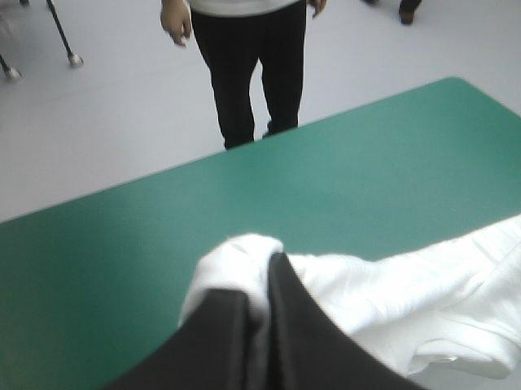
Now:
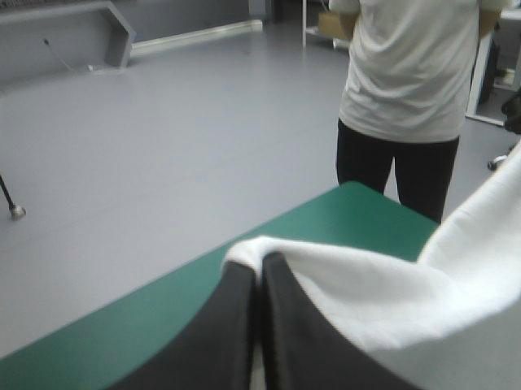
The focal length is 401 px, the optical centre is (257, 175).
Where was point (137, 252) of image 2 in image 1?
[190, 118]
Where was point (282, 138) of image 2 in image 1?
[358, 13]
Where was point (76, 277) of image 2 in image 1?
[131, 133]
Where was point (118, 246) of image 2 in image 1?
[172, 109]
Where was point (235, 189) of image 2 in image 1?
hidden
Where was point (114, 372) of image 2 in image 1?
[176, 243]
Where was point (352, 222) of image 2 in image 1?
[452, 125]
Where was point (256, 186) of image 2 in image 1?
[321, 66]
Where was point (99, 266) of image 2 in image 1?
[153, 126]
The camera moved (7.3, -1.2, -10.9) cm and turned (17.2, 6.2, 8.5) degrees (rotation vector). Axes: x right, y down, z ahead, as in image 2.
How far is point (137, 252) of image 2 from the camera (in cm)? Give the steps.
Same point in image 1: (190, 118)
Lens distortion: small
Without the rotation = (190, 118) rotated by (-17.2, -6.2, -8.5) degrees = (145, 253)
Disparity in x = 145 - 137 = 8 px, too small to triangulate
Depth by eye: about 224.2 cm
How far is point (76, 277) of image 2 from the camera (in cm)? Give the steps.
Same point in image 1: (131, 133)
Lens distortion: small
Without the rotation = (131, 133) rotated by (-17.2, -6.2, -8.5) degrees = (82, 279)
Disparity in x = 82 - 76 = 6 px, too small to triangulate
Depth by eye: about 211.8 cm
